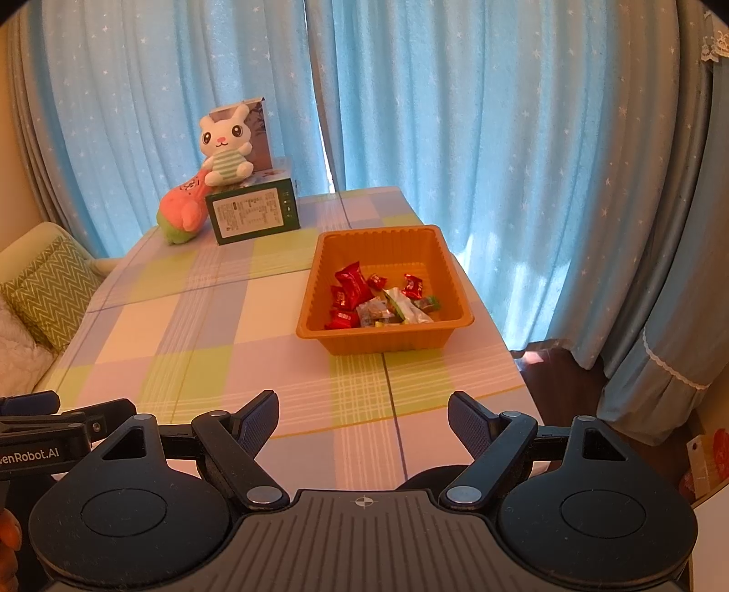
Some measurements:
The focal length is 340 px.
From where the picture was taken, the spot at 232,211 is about 71.8cm away.
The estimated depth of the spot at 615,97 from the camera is 66.2cm.
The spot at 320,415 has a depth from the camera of 39.4cm.
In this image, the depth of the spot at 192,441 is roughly 8.0cm.
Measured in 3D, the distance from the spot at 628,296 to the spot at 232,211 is 137.8cm.
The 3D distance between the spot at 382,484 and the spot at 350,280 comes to 29.8cm.
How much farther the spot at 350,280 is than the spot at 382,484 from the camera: 19.3cm.
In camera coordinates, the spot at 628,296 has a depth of 103.9cm.
